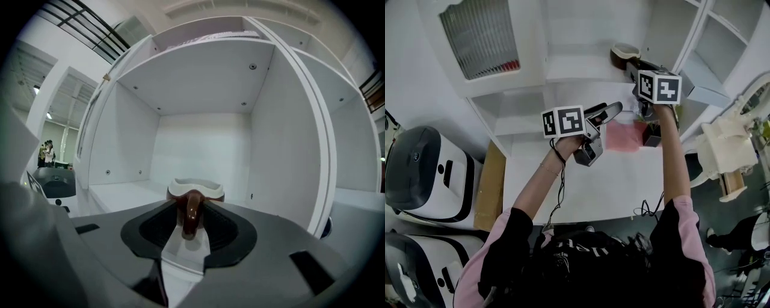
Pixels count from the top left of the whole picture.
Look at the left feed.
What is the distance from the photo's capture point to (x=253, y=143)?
0.250m

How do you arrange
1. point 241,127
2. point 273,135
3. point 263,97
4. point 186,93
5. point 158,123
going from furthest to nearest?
point 158,123, point 241,127, point 186,93, point 263,97, point 273,135

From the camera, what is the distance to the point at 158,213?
0.230ft

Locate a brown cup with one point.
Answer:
(195, 188)

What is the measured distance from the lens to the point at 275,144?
0.418 feet

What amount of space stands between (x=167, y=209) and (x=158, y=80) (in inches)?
11.81

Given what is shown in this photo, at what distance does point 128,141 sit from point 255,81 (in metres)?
0.415

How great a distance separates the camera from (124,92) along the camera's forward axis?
8.83 inches

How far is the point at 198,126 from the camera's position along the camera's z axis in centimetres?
35.2

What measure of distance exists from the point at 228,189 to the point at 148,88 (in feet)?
1.391

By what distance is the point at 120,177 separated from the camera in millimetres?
258

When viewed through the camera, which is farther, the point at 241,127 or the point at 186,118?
the point at 186,118

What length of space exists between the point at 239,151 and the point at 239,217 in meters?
0.272

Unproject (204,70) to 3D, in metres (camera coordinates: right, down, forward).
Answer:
(0.030, -0.196, 0.167)

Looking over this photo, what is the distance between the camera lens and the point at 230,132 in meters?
0.309

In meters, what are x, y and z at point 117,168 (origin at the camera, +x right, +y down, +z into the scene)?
(-0.240, 0.045, 0.243)

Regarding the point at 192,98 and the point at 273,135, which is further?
the point at 192,98

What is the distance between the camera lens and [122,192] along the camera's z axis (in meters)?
0.200
